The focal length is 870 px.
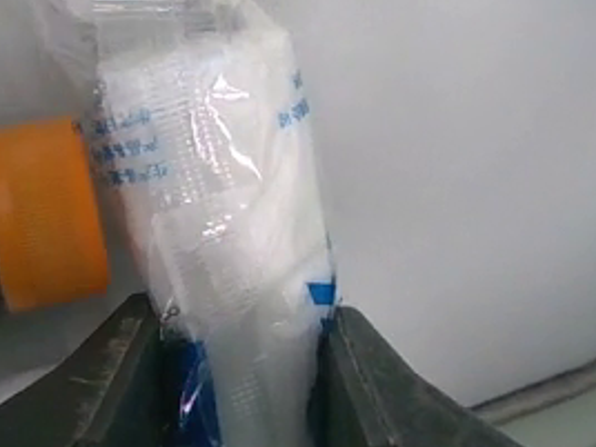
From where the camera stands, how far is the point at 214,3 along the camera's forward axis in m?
0.123

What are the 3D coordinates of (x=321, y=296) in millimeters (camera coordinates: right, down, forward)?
(3, 11, 131)

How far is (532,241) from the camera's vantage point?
18.6cm

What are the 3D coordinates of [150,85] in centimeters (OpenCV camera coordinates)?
(-2.0, -1.8, 11.5)

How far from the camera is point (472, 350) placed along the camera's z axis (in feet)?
0.626

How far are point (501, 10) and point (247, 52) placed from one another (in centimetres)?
6.7

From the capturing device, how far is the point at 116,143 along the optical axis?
117 millimetres

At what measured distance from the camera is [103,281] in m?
0.130

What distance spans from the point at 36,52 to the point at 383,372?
2.94 inches

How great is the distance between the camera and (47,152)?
0.124 m

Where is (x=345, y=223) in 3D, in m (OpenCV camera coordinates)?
(0.009, 0.000, 0.170)

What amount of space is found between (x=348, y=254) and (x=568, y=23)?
62mm

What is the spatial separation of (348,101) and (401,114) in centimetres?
1.2

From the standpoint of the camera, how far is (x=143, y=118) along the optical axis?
0.379 ft

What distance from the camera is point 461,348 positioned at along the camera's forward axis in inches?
7.47

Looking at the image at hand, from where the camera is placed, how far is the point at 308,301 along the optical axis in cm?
12.9

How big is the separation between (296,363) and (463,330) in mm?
68
